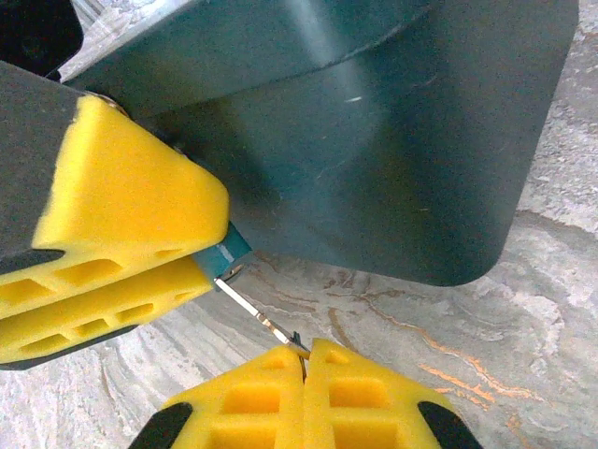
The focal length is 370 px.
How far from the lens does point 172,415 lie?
0.06 meters

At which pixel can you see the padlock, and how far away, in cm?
(225, 253), 8.8 cm

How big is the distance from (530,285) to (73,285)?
12.5 centimetres

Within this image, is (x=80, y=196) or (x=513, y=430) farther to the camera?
(x=513, y=430)

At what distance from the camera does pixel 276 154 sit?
80 millimetres

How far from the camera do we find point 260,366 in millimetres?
78

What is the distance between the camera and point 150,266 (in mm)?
80

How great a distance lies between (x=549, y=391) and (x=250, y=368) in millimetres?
84

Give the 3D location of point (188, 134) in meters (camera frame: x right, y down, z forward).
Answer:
(-0.028, -0.023, 0.092)

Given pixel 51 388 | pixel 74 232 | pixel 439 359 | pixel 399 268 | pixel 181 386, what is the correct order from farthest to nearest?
pixel 51 388 > pixel 181 386 > pixel 439 359 > pixel 399 268 > pixel 74 232

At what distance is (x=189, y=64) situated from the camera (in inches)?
2.72

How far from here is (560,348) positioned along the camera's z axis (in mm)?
103

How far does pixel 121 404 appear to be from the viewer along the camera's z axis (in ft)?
0.57

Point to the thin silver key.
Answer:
(254, 313)

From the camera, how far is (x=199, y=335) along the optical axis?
171 mm

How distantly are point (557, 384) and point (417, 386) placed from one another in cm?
5.9

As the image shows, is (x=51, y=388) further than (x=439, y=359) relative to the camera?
Yes

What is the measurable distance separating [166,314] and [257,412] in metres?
0.13

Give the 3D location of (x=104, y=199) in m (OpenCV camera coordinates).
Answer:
(-0.036, -0.005, 0.067)
